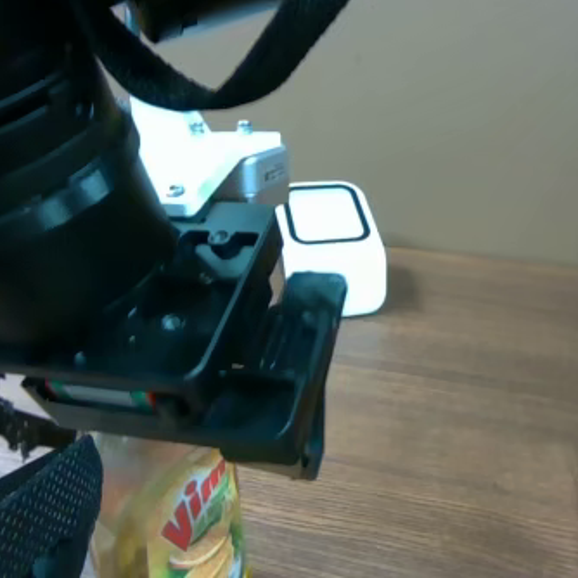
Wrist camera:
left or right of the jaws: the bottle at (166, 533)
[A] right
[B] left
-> B
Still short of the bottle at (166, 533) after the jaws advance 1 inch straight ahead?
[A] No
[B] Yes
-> B
